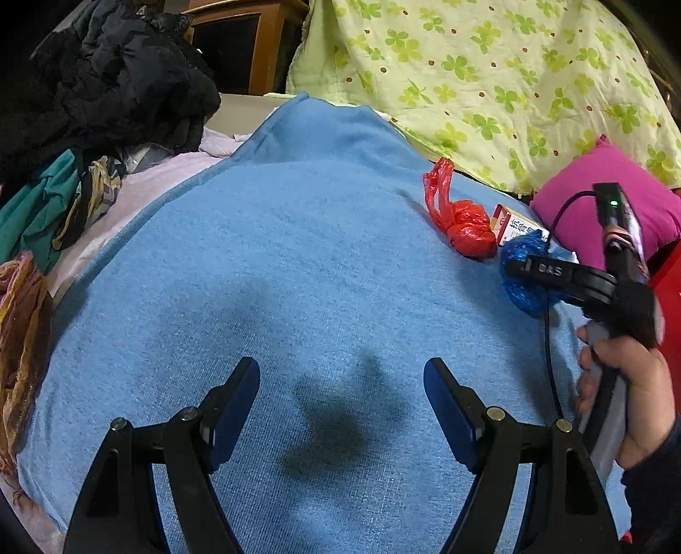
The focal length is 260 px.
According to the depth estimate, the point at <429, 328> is 19.6 cm from the camera.
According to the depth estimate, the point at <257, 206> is 27.0 cm from the camera.
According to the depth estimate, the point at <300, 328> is 17.5 cm from the camera.
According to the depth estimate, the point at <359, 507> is 10.4 cm from the camera.
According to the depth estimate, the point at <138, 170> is 32.8 cm from the camera.
